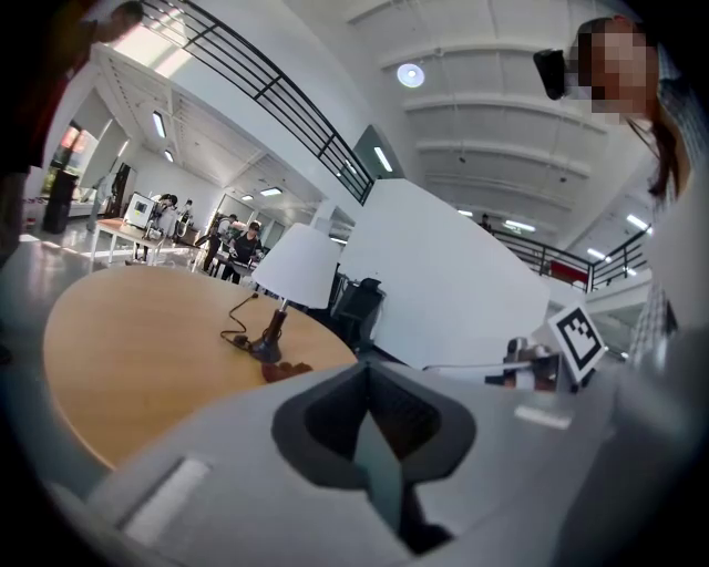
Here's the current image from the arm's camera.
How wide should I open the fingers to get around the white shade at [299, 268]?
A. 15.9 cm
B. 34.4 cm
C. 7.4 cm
A. 15.9 cm
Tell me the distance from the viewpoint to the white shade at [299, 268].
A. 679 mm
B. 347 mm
B. 347 mm
